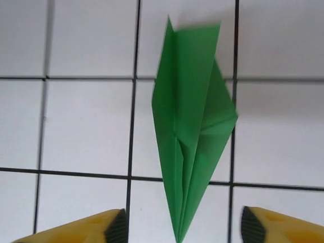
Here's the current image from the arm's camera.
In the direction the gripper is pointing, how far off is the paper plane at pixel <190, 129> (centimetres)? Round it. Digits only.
12
